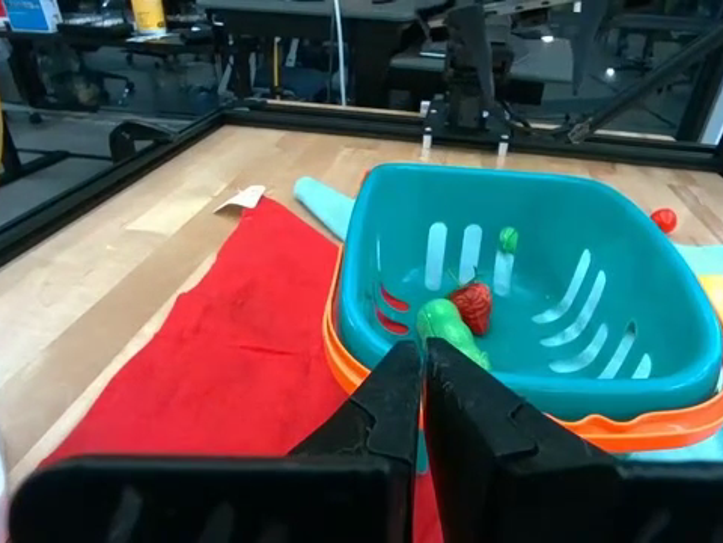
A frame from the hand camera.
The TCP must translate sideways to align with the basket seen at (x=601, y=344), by 12 cm to the right.
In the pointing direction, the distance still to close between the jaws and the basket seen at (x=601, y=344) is 16 cm.
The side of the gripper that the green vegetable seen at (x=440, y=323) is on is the right.
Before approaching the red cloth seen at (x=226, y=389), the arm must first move 9 cm to the left and 10 cm down.
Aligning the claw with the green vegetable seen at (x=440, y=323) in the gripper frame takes 3 cm to the right and 7 cm down.
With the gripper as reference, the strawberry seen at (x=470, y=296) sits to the right.
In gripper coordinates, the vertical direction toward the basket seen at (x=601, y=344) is down.
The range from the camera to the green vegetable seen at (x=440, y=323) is 29 cm.
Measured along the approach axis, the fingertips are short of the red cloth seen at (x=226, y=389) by 14 cm.
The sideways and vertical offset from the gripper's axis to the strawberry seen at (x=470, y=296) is 5 cm to the right and 7 cm down.
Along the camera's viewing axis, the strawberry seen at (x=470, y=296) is 33 cm out.
